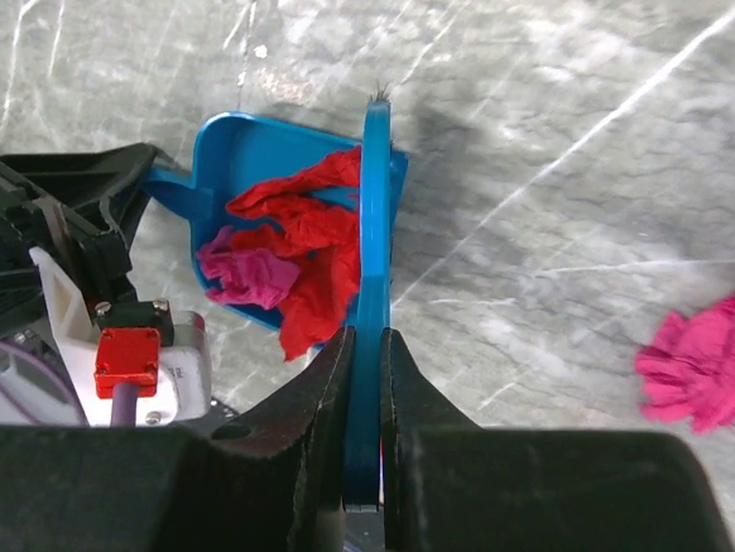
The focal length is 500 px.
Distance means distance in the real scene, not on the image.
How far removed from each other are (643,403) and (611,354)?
0.102 feet

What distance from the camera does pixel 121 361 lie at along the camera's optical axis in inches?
6.26

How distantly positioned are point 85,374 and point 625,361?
0.23 m

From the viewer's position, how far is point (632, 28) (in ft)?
0.59

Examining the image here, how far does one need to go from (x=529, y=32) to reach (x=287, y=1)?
0.12 m

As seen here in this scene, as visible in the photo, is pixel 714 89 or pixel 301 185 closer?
pixel 714 89

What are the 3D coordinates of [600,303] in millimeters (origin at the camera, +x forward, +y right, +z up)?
(228, 110, -13)

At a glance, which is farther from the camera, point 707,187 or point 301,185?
point 301,185

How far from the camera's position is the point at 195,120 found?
28.6cm

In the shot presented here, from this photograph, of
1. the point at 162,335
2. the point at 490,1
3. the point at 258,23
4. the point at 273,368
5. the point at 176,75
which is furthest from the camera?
the point at 273,368

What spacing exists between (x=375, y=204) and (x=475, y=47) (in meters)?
0.10

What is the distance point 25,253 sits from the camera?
0.641ft

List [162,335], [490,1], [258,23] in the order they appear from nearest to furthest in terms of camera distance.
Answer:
1. [162,335]
2. [490,1]
3. [258,23]

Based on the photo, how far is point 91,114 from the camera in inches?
12.57

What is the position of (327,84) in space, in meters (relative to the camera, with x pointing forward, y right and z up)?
(0.243, -0.019, 0.094)

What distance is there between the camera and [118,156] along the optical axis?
0.955 feet

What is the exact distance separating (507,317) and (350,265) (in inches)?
3.32

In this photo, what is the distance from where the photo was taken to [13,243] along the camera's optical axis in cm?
19.6

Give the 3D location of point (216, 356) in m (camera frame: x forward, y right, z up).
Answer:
(0.365, -0.110, -0.059)

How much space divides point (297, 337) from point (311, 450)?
8.43 inches

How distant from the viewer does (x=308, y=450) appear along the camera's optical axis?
0.195ft

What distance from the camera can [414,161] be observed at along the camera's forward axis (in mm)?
240

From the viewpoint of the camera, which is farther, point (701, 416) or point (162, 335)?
point (701, 416)
